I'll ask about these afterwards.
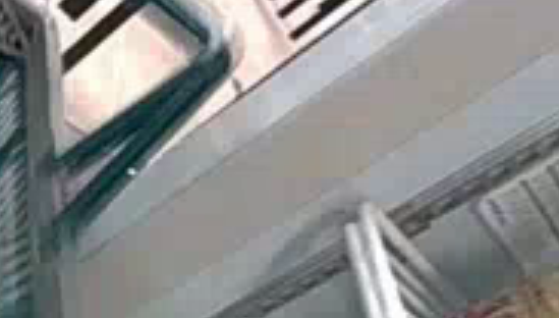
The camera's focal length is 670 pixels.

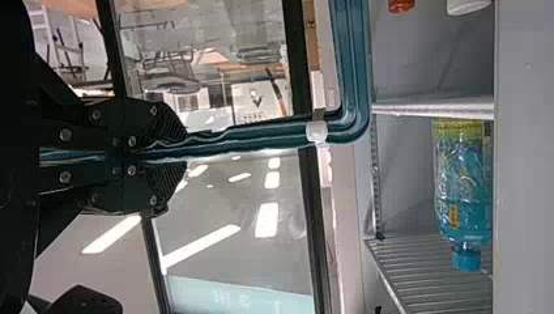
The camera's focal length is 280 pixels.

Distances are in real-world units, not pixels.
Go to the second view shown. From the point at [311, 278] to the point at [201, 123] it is 470mm.
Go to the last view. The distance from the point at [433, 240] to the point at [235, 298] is 517mm.
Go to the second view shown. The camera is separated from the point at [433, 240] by 585mm.
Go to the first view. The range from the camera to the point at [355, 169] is 314mm.
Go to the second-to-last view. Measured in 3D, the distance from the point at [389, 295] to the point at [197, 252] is 111mm.
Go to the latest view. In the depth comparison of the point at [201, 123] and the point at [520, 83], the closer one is the point at [520, 83].
